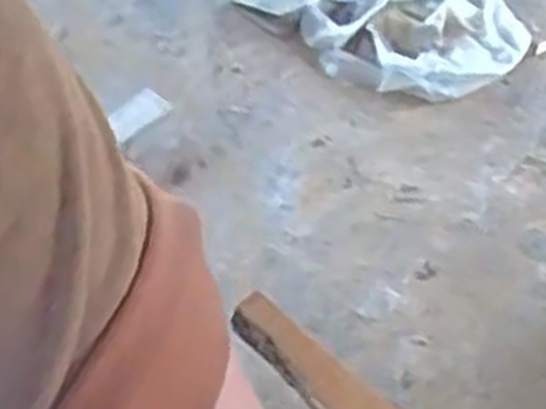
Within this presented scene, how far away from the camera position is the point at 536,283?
1593mm

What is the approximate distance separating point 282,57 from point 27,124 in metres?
1.749

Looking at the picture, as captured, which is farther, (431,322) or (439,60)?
(439,60)

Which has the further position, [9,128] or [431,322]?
[431,322]

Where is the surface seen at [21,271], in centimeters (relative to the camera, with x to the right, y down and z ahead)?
(-5.0, 1.4, 22.0)

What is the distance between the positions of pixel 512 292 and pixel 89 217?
1433 mm

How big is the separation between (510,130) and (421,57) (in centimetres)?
20.7

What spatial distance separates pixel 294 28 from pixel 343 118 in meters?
0.228

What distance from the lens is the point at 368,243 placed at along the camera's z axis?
1.659m

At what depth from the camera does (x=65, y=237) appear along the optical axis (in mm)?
223

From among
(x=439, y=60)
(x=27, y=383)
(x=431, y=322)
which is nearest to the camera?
(x=27, y=383)

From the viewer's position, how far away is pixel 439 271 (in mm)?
1569

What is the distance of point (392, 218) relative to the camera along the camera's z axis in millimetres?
1666

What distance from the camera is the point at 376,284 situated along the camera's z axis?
1.604 m

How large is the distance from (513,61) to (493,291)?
0.480 meters

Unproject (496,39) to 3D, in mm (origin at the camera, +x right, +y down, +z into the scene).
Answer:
(410, -305, 1896)

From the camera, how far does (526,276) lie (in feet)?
5.257

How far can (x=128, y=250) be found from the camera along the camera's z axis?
236 mm

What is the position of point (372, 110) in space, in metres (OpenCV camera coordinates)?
(0.177, -0.165, 1.843)

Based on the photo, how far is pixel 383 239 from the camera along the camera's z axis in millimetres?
1655

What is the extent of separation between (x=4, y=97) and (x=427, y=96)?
1.654 meters

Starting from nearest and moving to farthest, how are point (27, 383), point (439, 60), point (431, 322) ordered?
point (27, 383) → point (431, 322) → point (439, 60)

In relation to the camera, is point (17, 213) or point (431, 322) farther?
point (431, 322)
